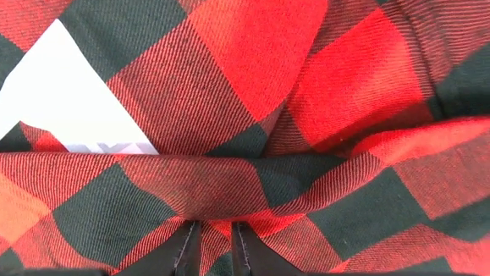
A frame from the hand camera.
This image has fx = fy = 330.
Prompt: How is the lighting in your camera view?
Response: It is bright overall, with the white area at the left looking washed out.

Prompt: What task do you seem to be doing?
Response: Handling or grasping fabric

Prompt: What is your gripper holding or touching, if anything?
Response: The dark fingertips are right at the checked fabric and seem to be touching it, though a firm grip isn't clear.

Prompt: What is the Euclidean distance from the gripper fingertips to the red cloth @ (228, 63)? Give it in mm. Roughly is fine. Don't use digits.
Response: Sixty-nine millimetres.

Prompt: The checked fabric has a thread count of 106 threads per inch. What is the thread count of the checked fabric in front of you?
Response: Its thread count is 106 threads per inch.

